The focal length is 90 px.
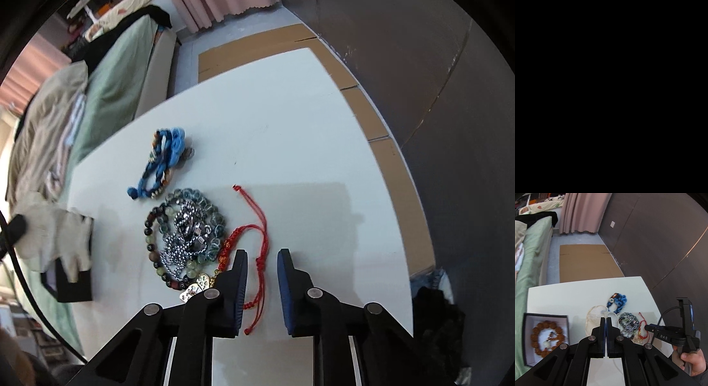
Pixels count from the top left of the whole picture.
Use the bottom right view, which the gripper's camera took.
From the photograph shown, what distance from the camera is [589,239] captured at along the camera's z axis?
1310 mm

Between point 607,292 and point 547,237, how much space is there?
0.841 m

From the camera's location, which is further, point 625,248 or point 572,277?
point 625,248

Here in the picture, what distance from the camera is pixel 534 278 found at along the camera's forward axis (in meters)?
0.298

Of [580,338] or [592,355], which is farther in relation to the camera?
[580,338]

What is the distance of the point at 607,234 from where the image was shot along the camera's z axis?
1240mm

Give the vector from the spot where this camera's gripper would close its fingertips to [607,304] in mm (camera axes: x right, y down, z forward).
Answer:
(-3, 2, 140)

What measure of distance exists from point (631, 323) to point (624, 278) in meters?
0.180

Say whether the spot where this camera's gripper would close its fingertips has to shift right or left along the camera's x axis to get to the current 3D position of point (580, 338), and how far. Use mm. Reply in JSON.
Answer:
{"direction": "left", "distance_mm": 66}

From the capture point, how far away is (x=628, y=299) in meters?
0.309

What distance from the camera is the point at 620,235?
987mm

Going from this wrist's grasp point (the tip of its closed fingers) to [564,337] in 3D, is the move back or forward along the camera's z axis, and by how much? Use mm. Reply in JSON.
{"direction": "forward", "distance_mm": 38}

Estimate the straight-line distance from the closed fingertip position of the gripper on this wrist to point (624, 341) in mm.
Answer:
61

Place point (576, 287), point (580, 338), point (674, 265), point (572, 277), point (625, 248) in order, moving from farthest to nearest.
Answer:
point (625, 248)
point (572, 277)
point (674, 265)
point (576, 287)
point (580, 338)

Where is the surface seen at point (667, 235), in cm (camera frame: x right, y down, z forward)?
(43.2, -41.3, 51.0)

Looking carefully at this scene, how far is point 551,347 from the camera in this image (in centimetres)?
14.1

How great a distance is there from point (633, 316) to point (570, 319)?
7.46 inches

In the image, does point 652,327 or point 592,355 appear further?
point 652,327

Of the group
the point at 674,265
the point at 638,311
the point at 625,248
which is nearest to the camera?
the point at 638,311

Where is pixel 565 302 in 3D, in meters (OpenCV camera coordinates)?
(-0.128, 0.034, 0.228)

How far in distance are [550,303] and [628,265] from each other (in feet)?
2.931

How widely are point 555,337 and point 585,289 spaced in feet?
0.546

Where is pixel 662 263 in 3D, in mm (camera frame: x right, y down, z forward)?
(397, -211, 616)

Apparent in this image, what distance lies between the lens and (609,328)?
94mm

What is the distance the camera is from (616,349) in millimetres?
64

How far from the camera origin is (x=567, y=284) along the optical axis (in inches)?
10.27

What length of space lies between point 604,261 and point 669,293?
31.85 inches
